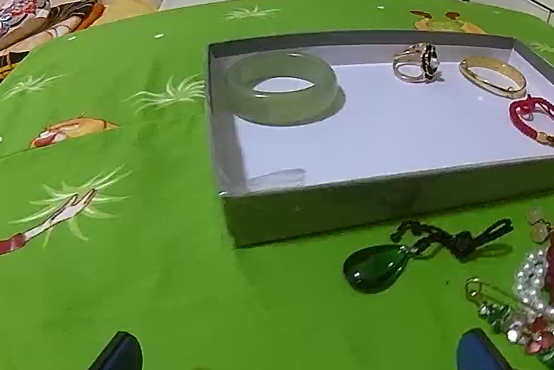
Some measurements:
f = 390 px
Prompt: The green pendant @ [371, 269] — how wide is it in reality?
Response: ~2.0 centimeters

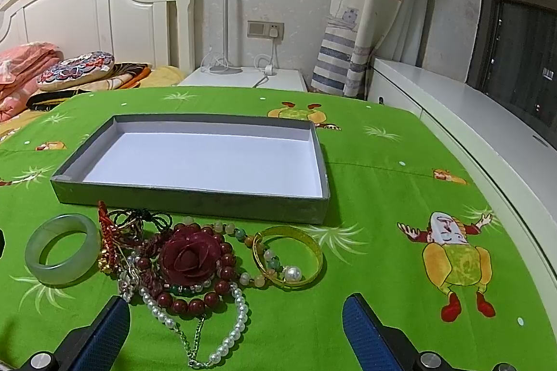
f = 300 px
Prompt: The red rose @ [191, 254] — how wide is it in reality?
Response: ~4.2 centimeters

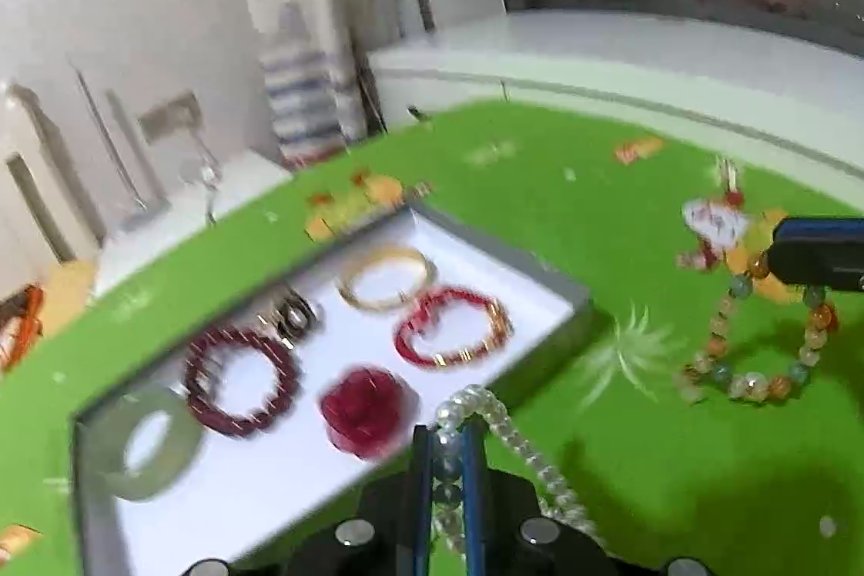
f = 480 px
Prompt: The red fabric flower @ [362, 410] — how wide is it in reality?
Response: ~3.7 centimeters

